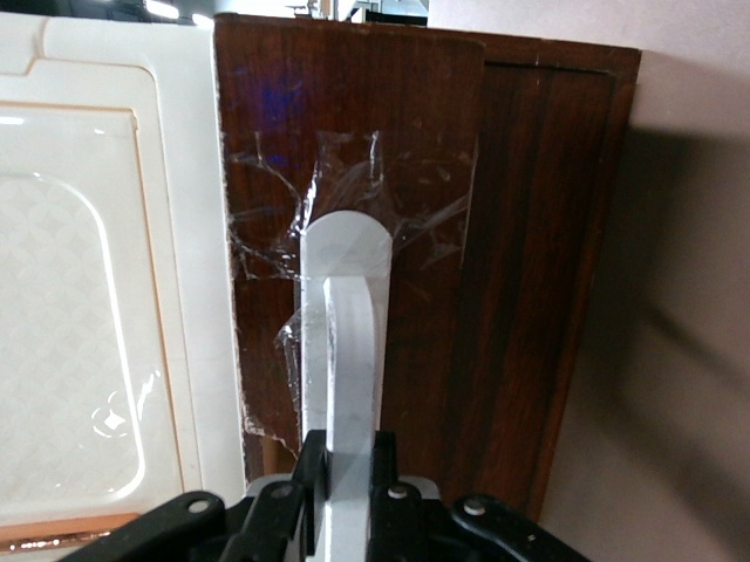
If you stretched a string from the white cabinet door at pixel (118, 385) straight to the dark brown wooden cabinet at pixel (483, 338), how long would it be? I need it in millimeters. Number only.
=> 222
